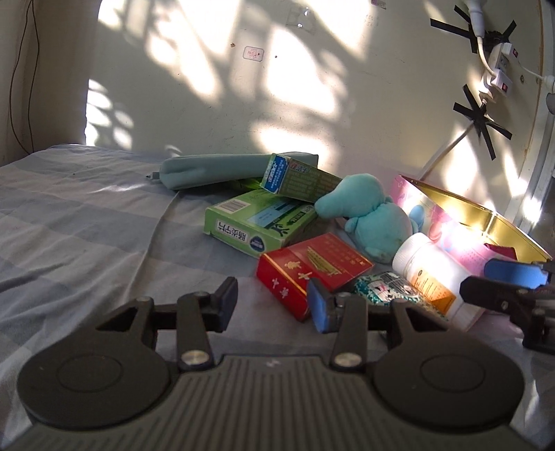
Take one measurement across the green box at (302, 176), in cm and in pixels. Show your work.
True span ~ 4.0 cm
Opposite edges: (294, 198), (307, 164)
Apparent span = sqrt((307 - 294)**2 + (198 - 164)**2) = 36 px
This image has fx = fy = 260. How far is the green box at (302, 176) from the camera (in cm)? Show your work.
Distance = focal length * true span / apparent span = 260 * 4.0 / 36 = 28.9 cm
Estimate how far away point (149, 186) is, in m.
0.32
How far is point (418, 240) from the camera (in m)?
0.22
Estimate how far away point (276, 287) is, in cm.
18.8
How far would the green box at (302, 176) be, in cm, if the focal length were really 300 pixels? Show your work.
Distance = focal length * true span / apparent span = 300 * 4.0 / 36 = 33.3 cm
